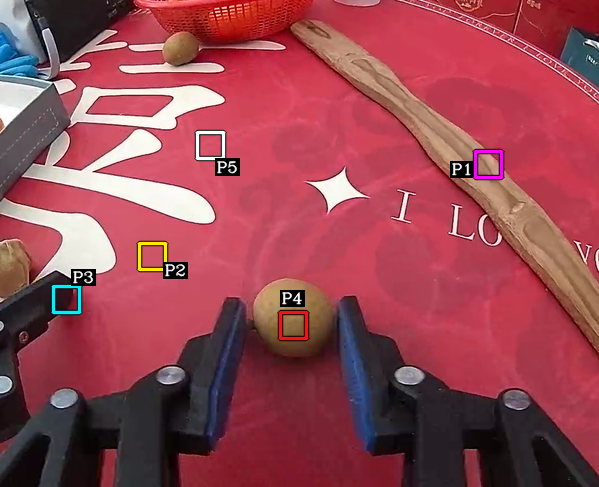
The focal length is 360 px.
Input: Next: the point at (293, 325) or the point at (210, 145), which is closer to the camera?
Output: The point at (293, 325).
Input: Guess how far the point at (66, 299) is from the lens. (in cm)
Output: 12.8 centimeters.
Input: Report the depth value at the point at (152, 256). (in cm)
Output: 14.8 centimeters.
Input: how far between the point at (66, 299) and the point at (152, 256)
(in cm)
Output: 4.4 centimeters.
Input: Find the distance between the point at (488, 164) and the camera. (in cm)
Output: 16.1 centimeters.
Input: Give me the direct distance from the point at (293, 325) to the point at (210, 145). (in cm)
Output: 11.8 centimeters.
